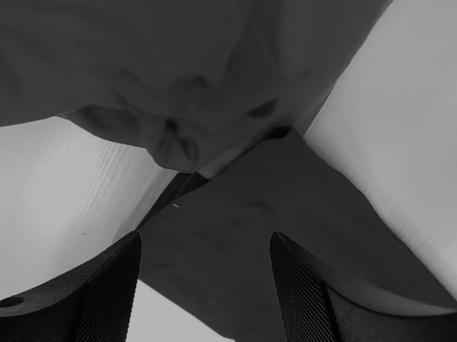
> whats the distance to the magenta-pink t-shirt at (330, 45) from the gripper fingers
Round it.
5 inches.
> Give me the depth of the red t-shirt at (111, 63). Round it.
5 inches.
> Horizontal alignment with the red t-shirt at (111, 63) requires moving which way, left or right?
Left.
